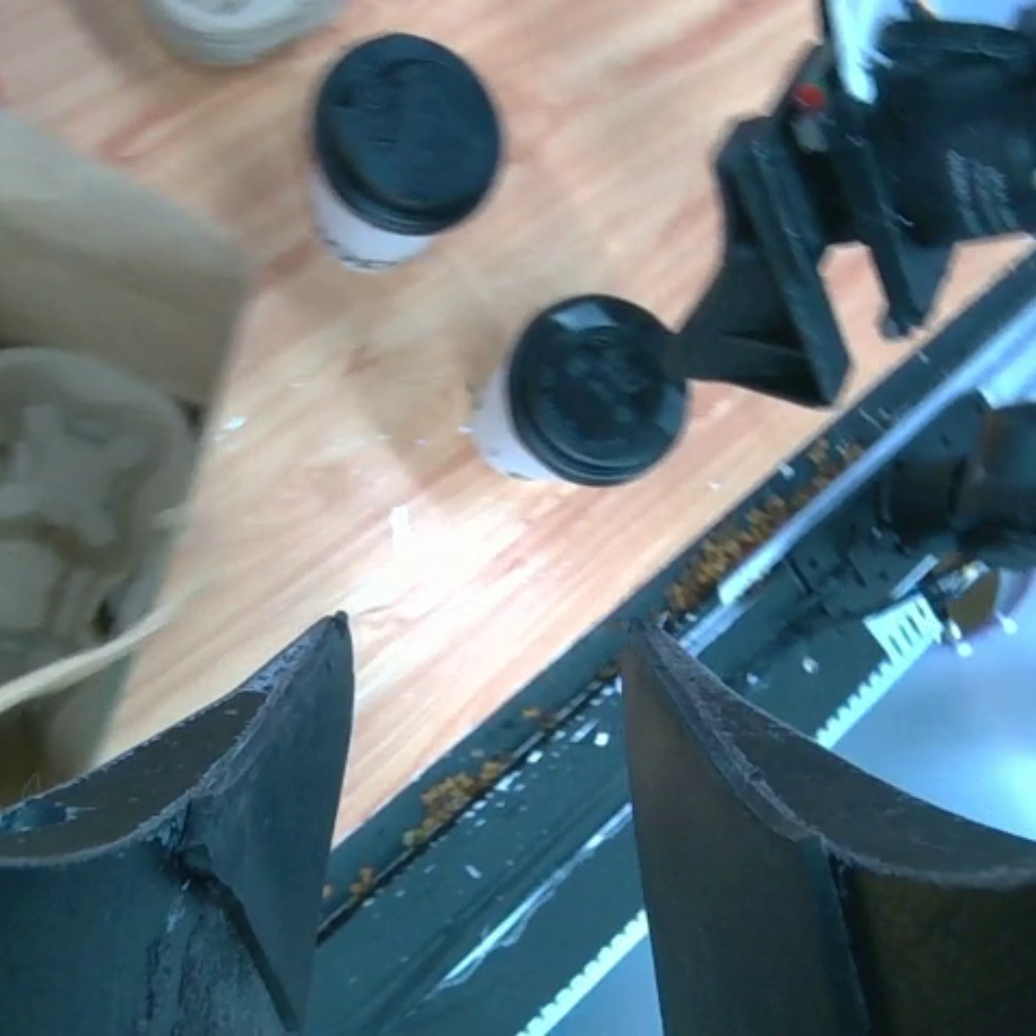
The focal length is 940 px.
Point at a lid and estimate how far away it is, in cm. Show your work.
Location: (406, 117)
Opposite edges: (337, 65), (479, 207)
Apparent size = √((479 − 337)² + (207 − 65)²) = 201 px
Actual size ≈ 8.4 cm
Distance from the camera = focal length × actual size ÷ apparent size = 940 × 8.4 ÷ 201 = 39.3 cm
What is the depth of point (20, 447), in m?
0.448
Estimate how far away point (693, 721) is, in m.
0.101
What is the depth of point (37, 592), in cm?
41.6
